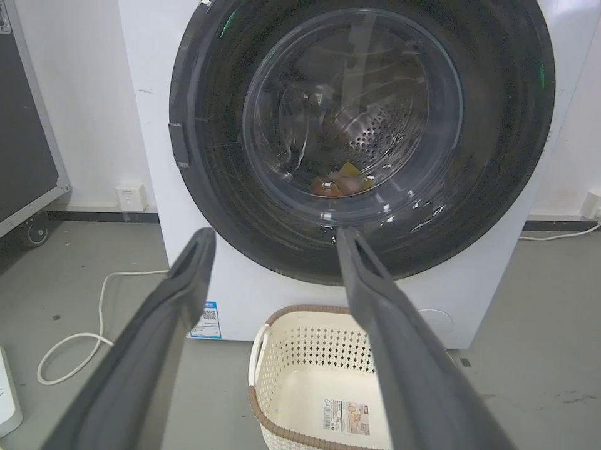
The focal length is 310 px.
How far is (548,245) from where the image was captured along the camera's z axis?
1.070 meters

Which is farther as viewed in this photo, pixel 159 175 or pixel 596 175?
pixel 596 175

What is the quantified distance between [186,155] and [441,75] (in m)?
0.363

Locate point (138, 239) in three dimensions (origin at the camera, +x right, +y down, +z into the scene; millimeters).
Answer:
(-584, 52, 1063)

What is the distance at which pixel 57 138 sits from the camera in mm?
1000

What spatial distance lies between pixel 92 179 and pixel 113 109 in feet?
0.974

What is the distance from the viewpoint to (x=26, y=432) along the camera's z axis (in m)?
0.507

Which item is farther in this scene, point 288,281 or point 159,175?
point 288,281

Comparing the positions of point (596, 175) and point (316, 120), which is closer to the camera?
point (316, 120)

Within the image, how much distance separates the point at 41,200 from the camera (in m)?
0.956

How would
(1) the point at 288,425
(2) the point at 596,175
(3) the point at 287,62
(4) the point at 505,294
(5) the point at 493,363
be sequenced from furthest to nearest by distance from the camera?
(2) the point at 596,175 > (4) the point at 505,294 > (5) the point at 493,363 > (1) the point at 288,425 > (3) the point at 287,62

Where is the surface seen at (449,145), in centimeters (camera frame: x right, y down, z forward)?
(21.4, -11.4, 44.7)

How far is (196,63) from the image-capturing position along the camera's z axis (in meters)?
0.372

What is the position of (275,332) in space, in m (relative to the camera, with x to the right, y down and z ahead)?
(-0.047, 0.201, 0.574)

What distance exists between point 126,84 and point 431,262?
3.278ft

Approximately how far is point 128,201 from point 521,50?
46.39 inches

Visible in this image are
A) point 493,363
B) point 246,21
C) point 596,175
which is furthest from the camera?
point 596,175

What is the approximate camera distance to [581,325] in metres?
0.768

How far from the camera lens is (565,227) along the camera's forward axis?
3.711 ft

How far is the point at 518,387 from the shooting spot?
2.069ft

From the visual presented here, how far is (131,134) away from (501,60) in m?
1.041

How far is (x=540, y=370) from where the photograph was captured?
0.664 meters

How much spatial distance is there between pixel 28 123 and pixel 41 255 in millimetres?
437
